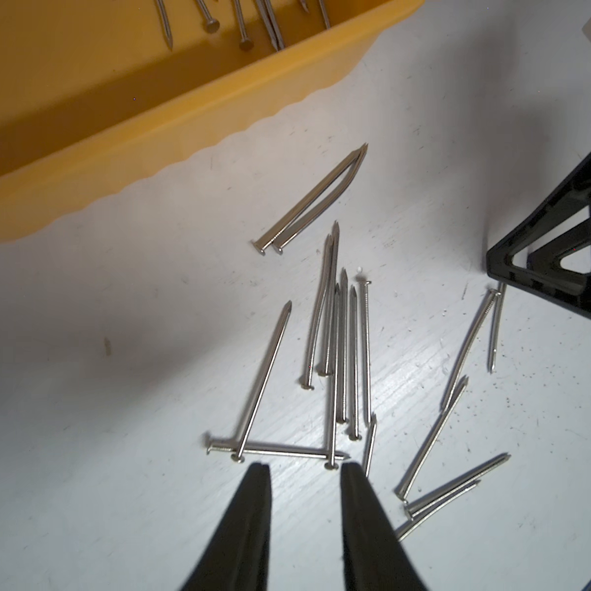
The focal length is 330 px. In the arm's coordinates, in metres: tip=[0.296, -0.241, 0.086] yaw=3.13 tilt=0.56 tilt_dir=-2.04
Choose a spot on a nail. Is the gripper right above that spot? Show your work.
Nail: pixel (287, 309)
Spot straight below the gripper: (271, 400)
Offset right in the image: about 0.008 m
Offset up in the image: about 0.043 m
Image right, in the arm's axes = (cos(yaw), sin(yaw)) = (cos(3.13), sin(3.13)) = (-1.000, 0.012)
Image up, in the arm's axes = (-sin(yaw), cos(yaw)) = (-0.012, -1.000)
Move = offset right * image right + offset up * image up = 0.008 * (-1.000, 0.012) + 0.043 * (-0.012, -1.000) = (-0.009, -0.043) m
New position = tip + move = (0.296, -0.241) + (-0.009, -0.043) = (0.287, -0.284) m
Distance to move = sqrt((-0.009)^2 + (-0.043)^2) = 0.044 m
Lined up (within 0.02 m)? 0.044 >= 0.02, so no
